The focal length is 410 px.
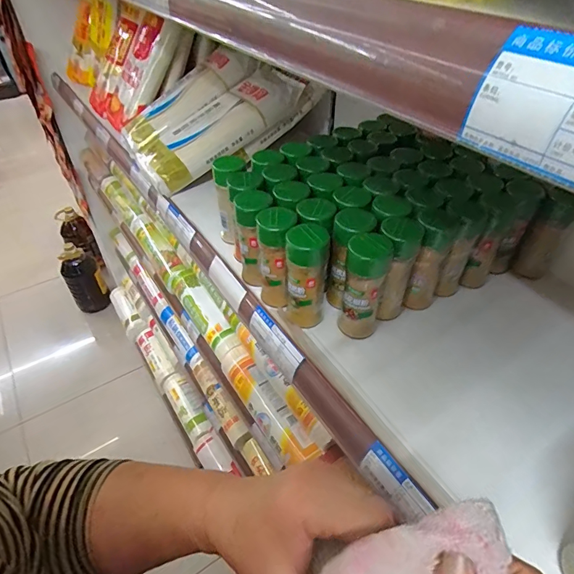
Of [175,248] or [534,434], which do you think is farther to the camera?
[175,248]

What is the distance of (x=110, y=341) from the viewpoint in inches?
76.14

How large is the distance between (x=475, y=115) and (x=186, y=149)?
0.56 meters

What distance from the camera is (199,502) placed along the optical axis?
269 millimetres

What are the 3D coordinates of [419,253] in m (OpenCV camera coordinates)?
(0.133, -0.034, 0.408)

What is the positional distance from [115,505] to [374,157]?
0.45m

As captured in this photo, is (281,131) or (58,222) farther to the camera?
(58,222)

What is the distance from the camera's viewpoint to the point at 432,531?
0.635ft

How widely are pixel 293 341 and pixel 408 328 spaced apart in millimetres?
125

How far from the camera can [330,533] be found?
0.22m

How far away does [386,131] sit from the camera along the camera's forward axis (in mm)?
569

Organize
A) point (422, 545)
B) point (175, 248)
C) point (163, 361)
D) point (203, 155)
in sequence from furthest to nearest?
point (163, 361) > point (175, 248) > point (203, 155) > point (422, 545)

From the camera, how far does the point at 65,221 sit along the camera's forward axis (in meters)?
1.89

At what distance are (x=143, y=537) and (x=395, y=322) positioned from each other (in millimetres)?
302

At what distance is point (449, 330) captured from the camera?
43.5 cm

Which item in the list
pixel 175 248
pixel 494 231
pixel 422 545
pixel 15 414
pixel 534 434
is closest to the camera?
pixel 422 545

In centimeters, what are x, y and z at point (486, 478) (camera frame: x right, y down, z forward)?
(15.8, 15.2, 32.2)

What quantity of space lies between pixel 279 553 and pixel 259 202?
12.02 inches

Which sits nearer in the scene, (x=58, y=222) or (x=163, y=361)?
(x=163, y=361)

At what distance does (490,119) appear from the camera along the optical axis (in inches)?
5.42

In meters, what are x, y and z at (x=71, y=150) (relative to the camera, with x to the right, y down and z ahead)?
(-0.661, -0.420, 1.246)

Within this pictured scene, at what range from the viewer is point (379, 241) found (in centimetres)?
37.5

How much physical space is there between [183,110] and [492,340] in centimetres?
61.0
